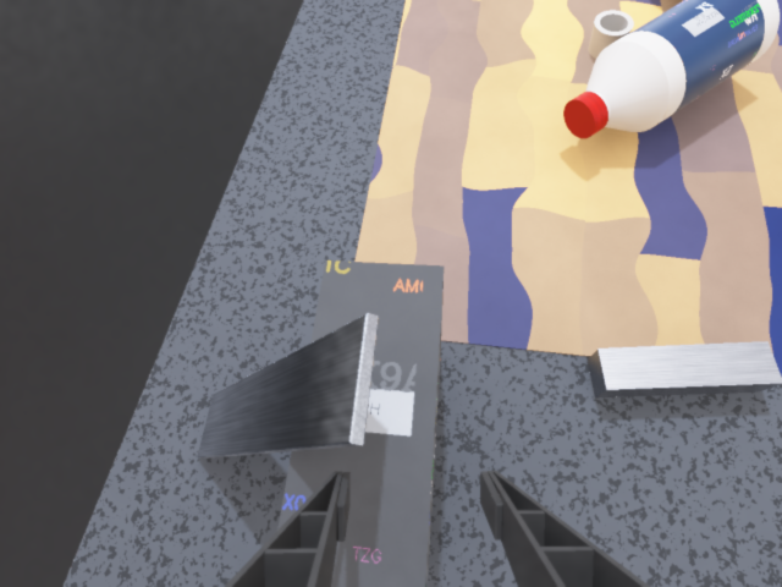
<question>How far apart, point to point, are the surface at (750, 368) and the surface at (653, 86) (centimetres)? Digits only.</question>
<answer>19.4</answer>
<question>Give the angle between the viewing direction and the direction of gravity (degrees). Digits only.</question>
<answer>25</answer>
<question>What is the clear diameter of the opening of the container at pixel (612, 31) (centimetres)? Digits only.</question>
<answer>2.3</answer>
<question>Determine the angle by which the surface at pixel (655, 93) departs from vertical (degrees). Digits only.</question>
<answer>28</answer>
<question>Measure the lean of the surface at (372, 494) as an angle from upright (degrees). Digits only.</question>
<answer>90</answer>
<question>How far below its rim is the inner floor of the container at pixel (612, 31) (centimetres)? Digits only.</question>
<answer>2.1</answer>
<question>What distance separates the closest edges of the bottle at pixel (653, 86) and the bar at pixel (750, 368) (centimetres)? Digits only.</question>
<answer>15.7</answer>
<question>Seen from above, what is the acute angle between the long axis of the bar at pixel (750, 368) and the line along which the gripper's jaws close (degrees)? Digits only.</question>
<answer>1</answer>
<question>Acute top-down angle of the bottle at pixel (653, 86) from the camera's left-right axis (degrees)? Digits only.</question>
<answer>34</answer>
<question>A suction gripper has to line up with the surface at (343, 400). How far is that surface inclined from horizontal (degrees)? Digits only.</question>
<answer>52</answer>
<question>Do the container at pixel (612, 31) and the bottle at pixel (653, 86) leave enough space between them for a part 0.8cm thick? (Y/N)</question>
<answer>Y</answer>
